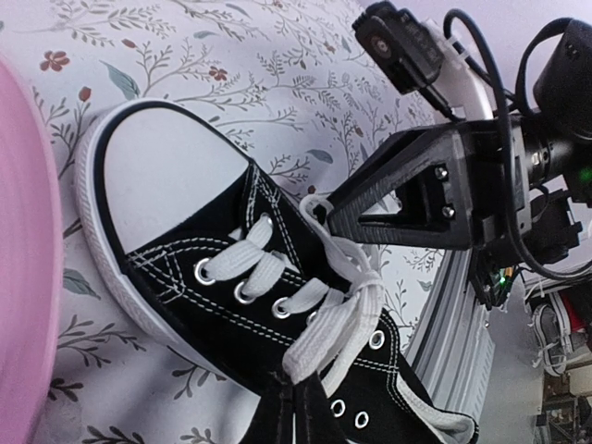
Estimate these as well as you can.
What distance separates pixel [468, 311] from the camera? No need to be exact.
12 inches
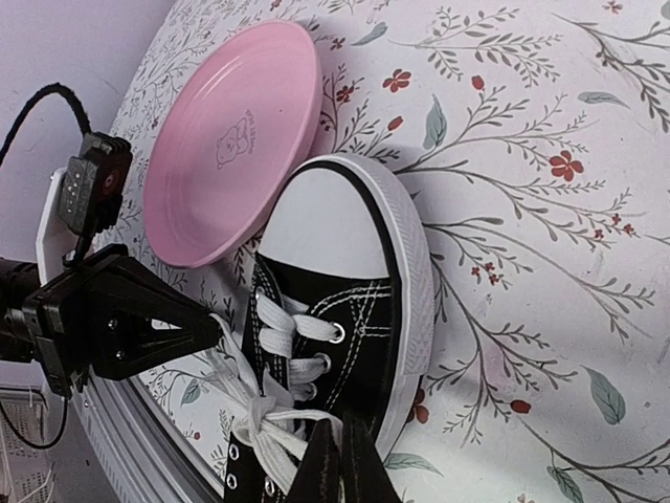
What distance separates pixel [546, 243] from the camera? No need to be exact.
5 inches
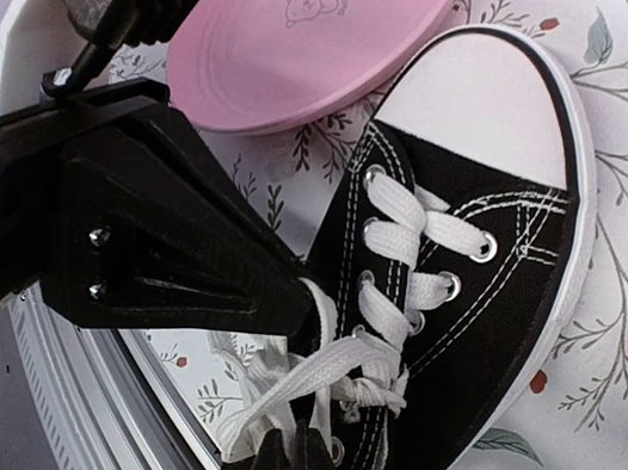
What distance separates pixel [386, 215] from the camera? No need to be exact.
5 inches
